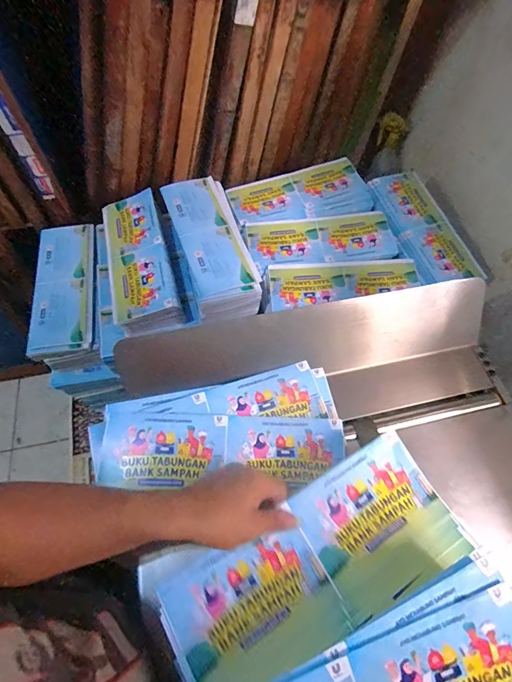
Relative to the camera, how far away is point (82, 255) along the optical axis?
834 mm

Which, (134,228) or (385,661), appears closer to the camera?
(385,661)

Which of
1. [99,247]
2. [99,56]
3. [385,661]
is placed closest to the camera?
[385,661]

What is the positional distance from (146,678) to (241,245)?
0.627 metres

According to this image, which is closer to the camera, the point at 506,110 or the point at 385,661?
the point at 385,661

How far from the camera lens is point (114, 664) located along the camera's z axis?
1.006 feet

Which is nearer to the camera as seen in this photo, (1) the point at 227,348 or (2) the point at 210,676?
(2) the point at 210,676

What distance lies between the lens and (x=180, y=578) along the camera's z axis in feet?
1.279

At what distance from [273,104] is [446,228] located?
0.487 metres

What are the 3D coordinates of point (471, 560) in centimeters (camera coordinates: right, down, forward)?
(19.5, 19.8, 34.0)

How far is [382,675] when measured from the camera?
313 millimetres

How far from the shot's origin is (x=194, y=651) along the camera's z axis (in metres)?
0.360

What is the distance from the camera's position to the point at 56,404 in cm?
138.2

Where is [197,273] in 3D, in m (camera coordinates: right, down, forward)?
(-0.110, -0.127, 0.693)

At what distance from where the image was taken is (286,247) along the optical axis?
77.6 cm

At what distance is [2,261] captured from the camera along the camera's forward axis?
113.5 centimetres

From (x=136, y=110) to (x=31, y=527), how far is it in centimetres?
81.3

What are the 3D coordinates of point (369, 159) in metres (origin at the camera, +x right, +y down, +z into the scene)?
(0.315, -0.502, 1.015)

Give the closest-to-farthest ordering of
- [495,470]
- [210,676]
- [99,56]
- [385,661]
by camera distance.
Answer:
[385,661], [210,676], [495,470], [99,56]

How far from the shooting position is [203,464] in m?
0.470

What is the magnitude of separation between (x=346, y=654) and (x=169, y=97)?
968mm

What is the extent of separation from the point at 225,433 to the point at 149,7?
0.745m

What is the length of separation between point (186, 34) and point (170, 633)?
939 millimetres
